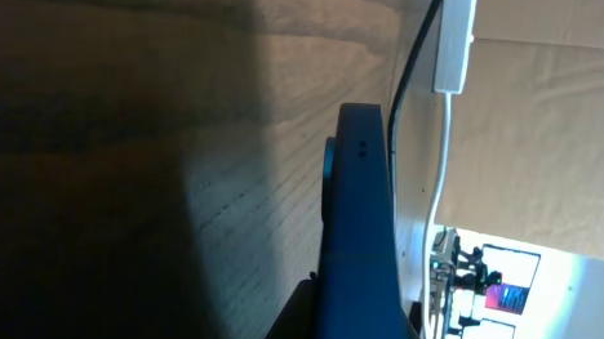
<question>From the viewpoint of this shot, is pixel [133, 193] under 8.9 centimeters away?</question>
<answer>yes</answer>
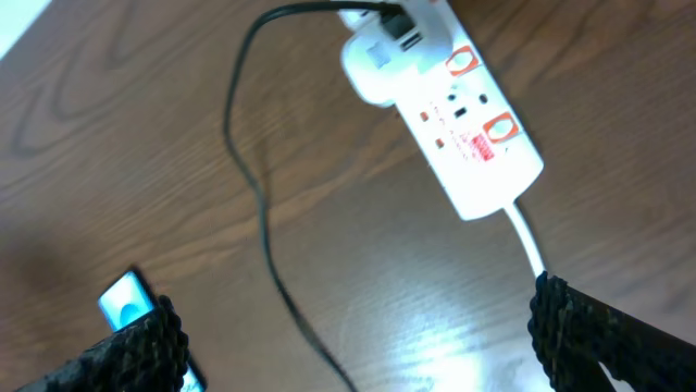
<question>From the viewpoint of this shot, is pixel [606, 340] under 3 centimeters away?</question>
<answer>no</answer>
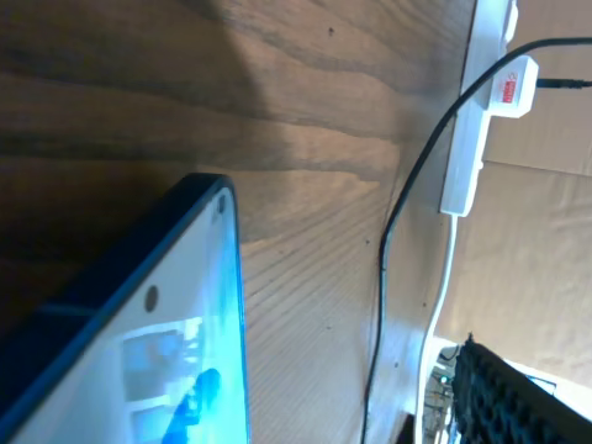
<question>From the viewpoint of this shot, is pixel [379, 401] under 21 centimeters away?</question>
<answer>no</answer>
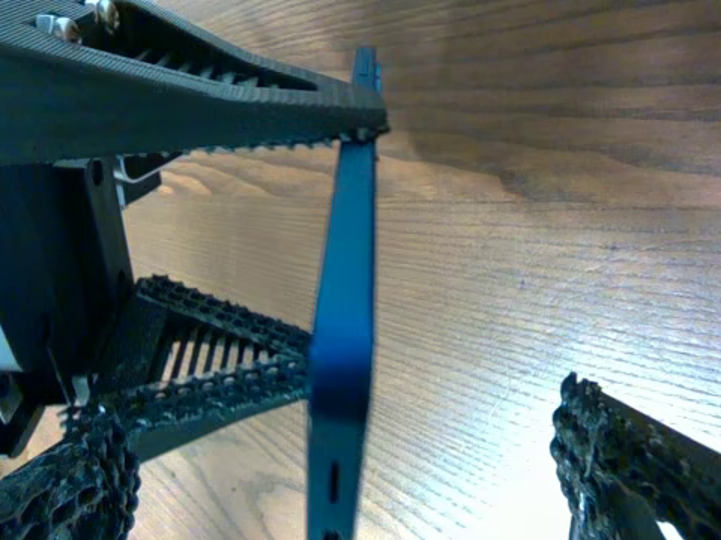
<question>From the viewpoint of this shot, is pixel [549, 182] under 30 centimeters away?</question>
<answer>yes</answer>
